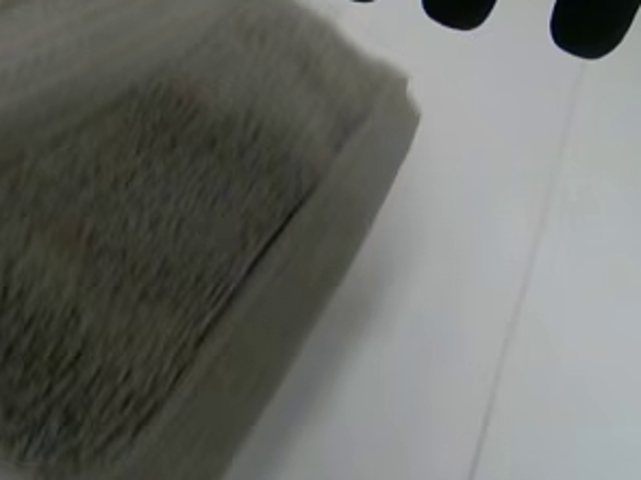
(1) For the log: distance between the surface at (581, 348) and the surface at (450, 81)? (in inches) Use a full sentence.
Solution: The surface at (581, 348) and the surface at (450, 81) sit about 4.5 in from each other.
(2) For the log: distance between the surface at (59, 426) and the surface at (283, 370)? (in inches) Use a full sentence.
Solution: The surface at (59, 426) and the surface at (283, 370) sit about 2.4 in from each other.
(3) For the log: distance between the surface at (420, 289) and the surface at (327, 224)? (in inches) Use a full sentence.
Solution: The surface at (420, 289) and the surface at (327, 224) sit about 1.4 in from each other.
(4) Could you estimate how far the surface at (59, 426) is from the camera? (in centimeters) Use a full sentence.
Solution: Along the camera's viewing axis, the surface at (59, 426) is 16.9 cm out.
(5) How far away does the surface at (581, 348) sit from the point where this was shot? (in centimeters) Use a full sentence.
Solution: From the lens, the surface at (581, 348) is about 28.6 cm away.
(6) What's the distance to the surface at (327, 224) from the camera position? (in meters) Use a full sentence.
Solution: In this image, the depth of the surface at (327, 224) is roughly 0.244 m.
